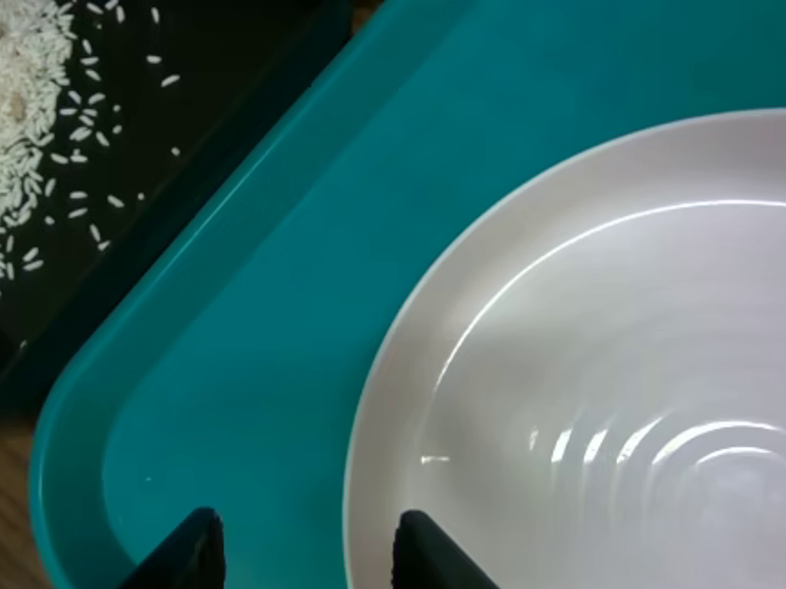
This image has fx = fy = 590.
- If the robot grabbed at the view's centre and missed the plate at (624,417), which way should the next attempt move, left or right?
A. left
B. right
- B
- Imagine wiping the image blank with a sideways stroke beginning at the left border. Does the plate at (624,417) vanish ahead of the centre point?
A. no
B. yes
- A
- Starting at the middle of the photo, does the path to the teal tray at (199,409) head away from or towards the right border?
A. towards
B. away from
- B
